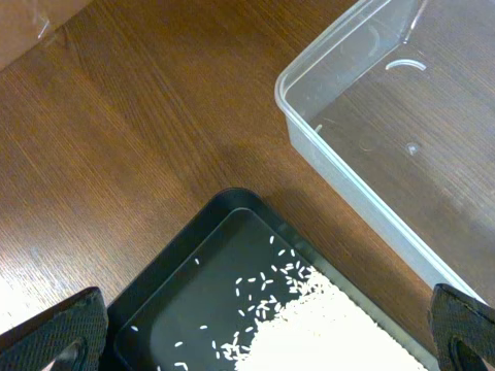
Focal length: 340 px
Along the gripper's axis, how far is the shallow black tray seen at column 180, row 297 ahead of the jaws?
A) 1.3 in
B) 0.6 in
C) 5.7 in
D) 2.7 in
C) 5.7 in
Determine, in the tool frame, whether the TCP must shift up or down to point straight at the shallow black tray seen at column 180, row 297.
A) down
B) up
A) down
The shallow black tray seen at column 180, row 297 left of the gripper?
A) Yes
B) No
A) Yes
